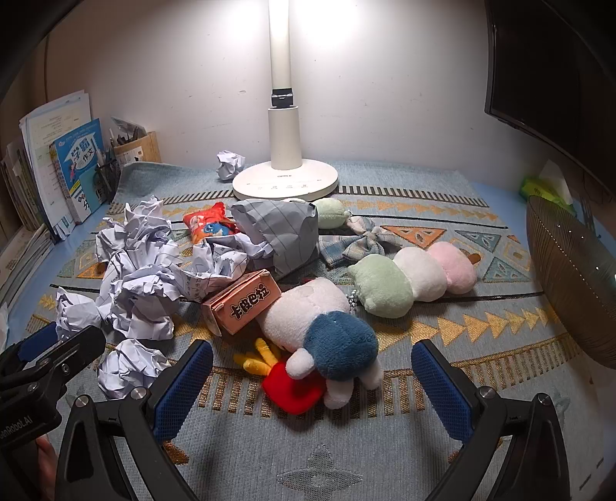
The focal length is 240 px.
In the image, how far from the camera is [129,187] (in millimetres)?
328

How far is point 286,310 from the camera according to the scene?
0.13 metres

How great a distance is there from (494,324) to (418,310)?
0.07m

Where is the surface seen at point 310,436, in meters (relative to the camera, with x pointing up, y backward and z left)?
(-0.089, -0.108, 0.000)

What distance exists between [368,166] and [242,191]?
22.7 centimetres

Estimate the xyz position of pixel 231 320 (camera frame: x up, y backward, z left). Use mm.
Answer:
(-25, -119, 42)

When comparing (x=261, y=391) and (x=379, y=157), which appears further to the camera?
(x=379, y=157)

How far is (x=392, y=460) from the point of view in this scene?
94mm

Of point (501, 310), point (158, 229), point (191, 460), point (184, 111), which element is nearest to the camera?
point (191, 460)

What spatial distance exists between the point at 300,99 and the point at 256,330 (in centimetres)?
36.1

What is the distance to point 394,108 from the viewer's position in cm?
31.2

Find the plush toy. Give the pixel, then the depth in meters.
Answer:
[323,339], 0.111 meters

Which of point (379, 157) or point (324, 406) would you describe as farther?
point (379, 157)

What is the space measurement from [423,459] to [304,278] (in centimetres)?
16.0

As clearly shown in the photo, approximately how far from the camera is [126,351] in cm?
9.8

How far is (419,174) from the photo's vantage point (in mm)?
368

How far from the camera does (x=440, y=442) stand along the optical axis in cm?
9.7

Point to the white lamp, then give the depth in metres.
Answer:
(285, 177), 0.310 metres

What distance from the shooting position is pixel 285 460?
9.8 cm
